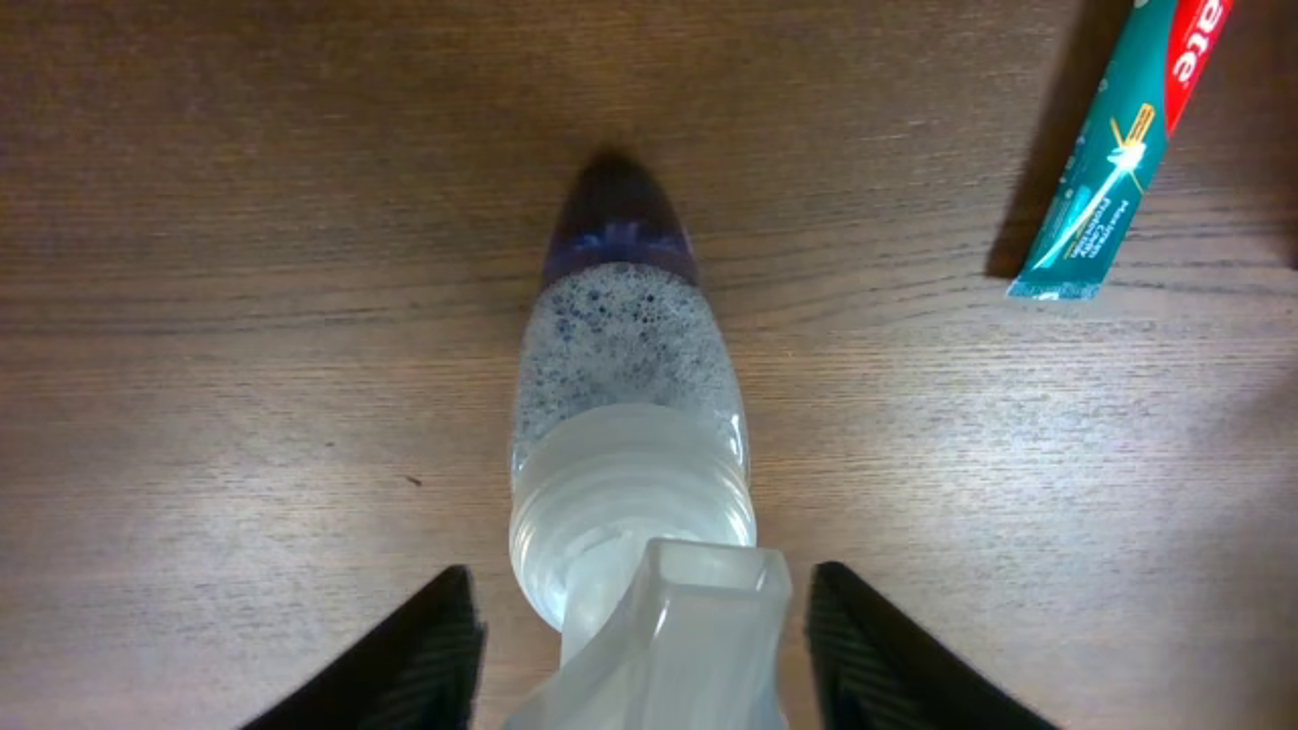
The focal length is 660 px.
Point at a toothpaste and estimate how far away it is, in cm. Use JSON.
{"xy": [1173, 39], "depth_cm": 17.5}
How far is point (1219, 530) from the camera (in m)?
0.28
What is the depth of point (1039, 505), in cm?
27.0
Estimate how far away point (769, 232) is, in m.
0.21
